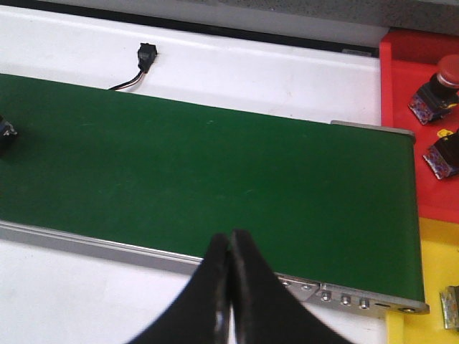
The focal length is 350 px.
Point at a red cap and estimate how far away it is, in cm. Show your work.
Pixel: (448, 64)
Opposite edges: (448, 55), (448, 82)
Apparent size = 82 - 55 = 27 px
Real size ≈ 2.9 cm
Distance from the camera = focal length × real size / apparent size = 350 × 2.9 / 27 = 37.6 cm
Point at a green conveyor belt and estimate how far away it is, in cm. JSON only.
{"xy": [158, 173], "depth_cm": 31.0}
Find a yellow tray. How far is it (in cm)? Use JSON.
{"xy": [407, 329], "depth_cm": 31.0}
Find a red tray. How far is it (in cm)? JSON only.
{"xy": [410, 54], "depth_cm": 45.3}
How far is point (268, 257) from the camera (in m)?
0.275
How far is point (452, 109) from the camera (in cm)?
42.4
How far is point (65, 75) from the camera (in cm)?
46.1
